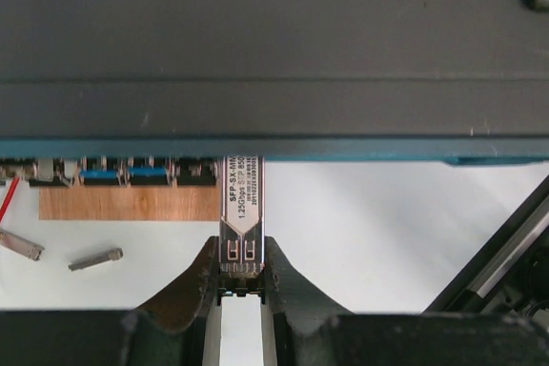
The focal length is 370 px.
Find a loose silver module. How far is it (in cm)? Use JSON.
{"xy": [96, 258], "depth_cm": 40.6}
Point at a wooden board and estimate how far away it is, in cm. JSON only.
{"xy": [130, 203], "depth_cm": 40.1}
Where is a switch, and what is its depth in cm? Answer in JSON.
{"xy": [244, 53], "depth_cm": 10.1}
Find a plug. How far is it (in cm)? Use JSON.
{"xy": [241, 201], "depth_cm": 12.4}
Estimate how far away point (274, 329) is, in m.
0.066
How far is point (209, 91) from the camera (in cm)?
10.2
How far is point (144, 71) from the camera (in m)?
0.102
